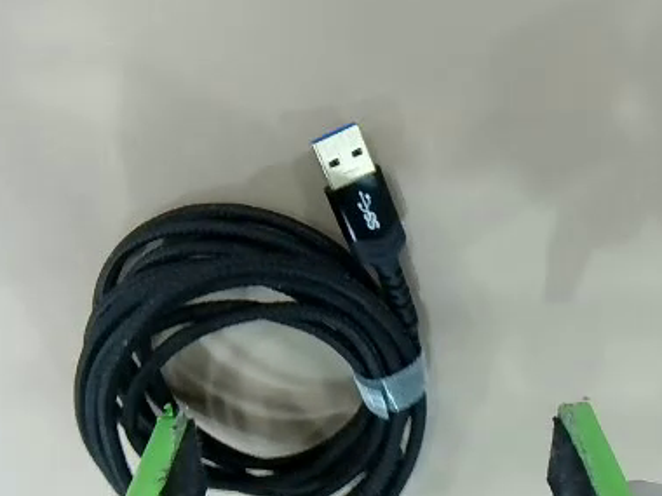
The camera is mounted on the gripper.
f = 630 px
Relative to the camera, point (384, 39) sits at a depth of 14.0 cm.
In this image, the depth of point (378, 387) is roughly 16.1 cm.
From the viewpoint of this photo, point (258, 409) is 20.0 cm away.
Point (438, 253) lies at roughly 16.5 cm from the camera.
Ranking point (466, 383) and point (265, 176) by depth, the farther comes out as point (466, 383).
